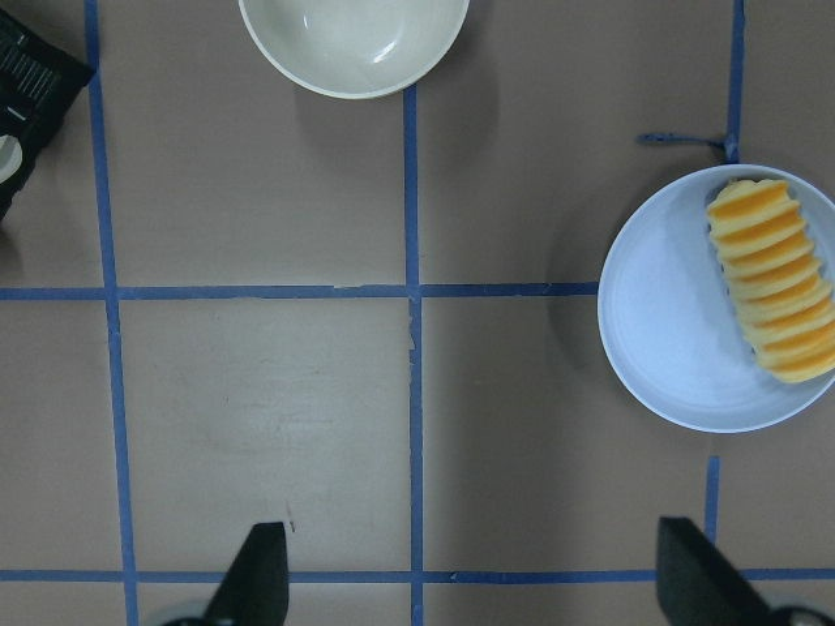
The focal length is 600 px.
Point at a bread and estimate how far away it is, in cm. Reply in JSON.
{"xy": [780, 294], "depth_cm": 42.5}
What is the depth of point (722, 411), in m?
0.468
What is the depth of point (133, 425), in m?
0.490
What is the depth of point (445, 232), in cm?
46.7
